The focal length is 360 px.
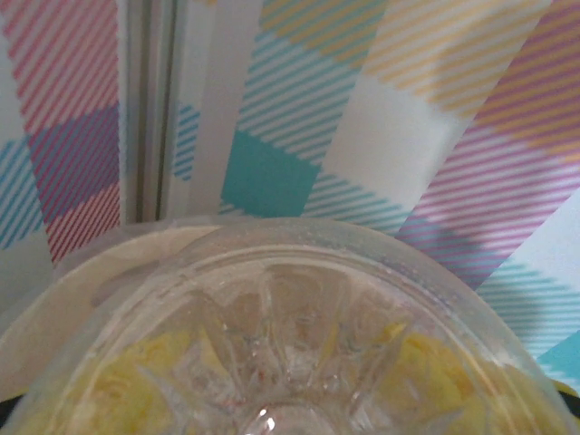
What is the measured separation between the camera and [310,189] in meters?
0.334

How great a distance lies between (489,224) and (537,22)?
145 millimetres

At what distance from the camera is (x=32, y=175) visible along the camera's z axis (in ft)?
0.860

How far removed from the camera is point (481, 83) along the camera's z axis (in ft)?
0.785

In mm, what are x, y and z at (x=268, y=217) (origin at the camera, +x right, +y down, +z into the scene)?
(-17, -1, 372)

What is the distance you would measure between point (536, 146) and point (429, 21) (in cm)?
11.4

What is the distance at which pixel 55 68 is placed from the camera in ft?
0.783

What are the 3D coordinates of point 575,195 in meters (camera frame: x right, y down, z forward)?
(0.208, -0.017, 0.252)

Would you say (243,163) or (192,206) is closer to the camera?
(243,163)

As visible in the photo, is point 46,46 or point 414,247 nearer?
point 46,46

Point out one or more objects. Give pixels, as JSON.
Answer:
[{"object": "clear bottle", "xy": [290, 335]}]

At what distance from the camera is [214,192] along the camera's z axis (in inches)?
15.00

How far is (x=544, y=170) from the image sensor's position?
0.826 feet

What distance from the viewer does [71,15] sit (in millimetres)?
231

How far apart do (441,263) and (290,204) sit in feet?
0.493

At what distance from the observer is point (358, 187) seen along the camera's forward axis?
314 millimetres

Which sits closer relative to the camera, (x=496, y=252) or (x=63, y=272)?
(x=63, y=272)

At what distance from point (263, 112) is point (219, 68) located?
52mm
